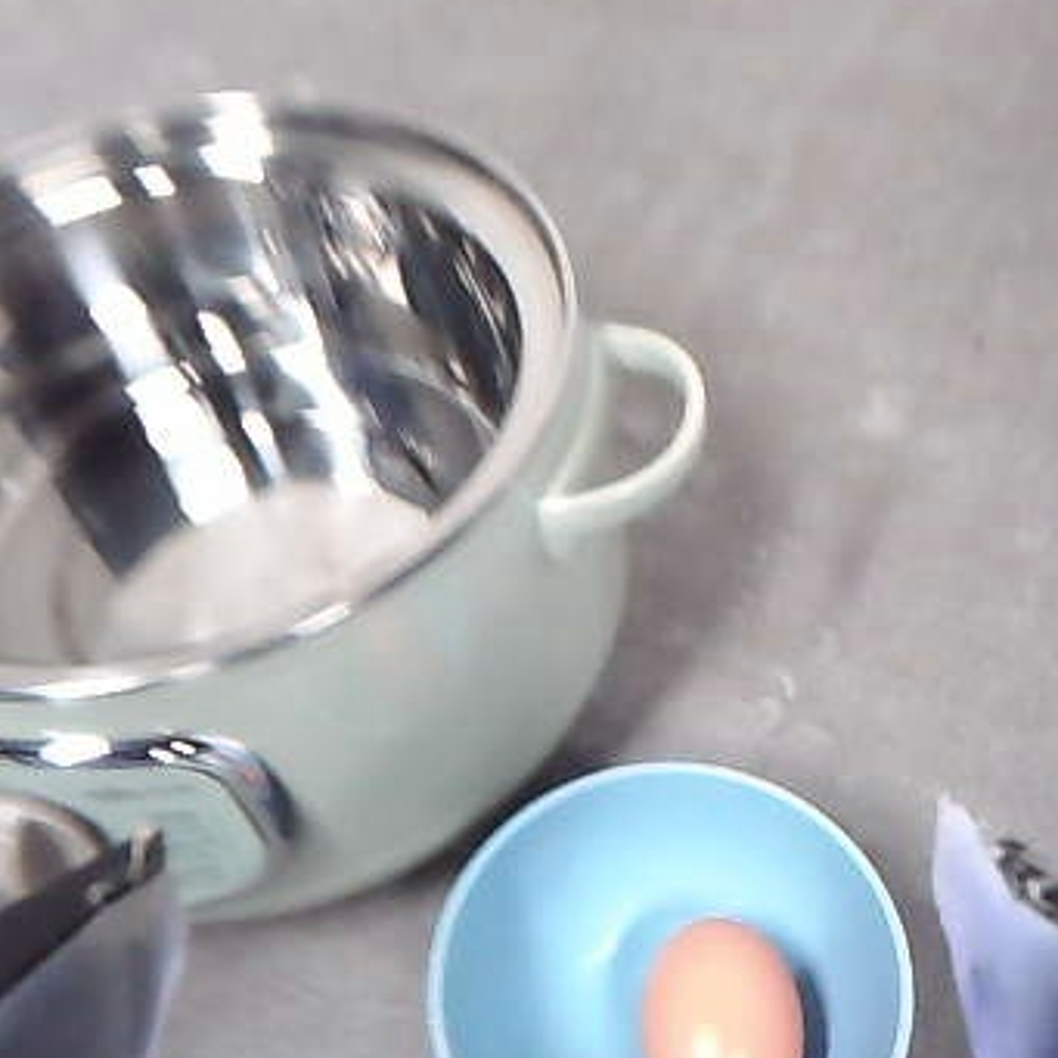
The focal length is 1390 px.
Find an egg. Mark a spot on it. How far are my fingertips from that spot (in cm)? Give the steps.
Where the fingertips would meet: at (566, 866), depth: about 13.4 cm
Egg: at (724, 1028), depth: about 35.5 cm
Forward = object depth - fingertip depth = 35.5 - 13.4 = 22.1 cm
Right of the fingertips: about 4.0 cm
Down from the fingertips: about 8.4 cm
Total distance = sqrt(forward^2 + right^2 + down^2) = sqrt(22.1^2 + 4.0^2 + 8.4^2) = 24.0 cm
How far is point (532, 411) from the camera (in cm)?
36.0
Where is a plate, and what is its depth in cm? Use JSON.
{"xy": [544, 1006], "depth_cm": 38.7}
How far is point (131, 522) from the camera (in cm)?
47.8
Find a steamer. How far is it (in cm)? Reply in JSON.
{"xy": [172, 479], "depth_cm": 48.6}
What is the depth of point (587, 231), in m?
0.621
